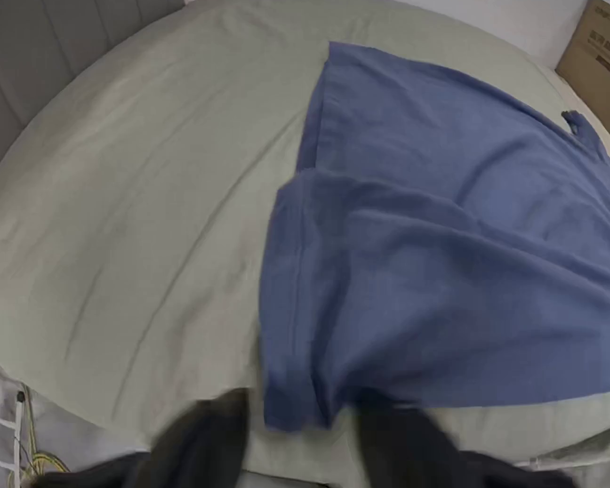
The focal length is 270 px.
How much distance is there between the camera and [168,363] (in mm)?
119

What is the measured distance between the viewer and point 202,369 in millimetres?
119

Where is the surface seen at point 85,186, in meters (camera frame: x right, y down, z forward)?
(-0.187, -0.057, 0.178)

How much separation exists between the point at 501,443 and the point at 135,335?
0.224 meters

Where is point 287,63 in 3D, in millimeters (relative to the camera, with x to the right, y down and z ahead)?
(-19, -213, 272)

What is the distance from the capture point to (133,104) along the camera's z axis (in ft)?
0.787

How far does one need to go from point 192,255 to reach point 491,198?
0.217m

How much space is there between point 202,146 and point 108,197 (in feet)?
0.278

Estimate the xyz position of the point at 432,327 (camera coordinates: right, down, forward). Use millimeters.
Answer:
(78, 48, 145)

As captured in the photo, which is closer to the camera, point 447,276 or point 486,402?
point 486,402

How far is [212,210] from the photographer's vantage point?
16.3 centimetres

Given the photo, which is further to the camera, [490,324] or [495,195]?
[495,195]

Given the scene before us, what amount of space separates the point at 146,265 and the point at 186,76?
0.253 m

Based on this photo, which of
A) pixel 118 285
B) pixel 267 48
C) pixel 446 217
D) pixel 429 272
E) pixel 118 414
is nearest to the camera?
pixel 118 414

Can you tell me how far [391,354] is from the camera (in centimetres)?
13.5

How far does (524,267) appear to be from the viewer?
0.160 metres

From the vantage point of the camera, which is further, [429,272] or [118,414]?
[429,272]

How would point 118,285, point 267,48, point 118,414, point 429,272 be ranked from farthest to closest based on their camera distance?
point 267,48, point 429,272, point 118,285, point 118,414

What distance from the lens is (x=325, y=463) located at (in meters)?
0.100

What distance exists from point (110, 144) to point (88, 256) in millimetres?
126

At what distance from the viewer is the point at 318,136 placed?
195 millimetres

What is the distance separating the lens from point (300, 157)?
0.186 meters

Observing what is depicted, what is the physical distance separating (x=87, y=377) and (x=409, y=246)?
219 millimetres
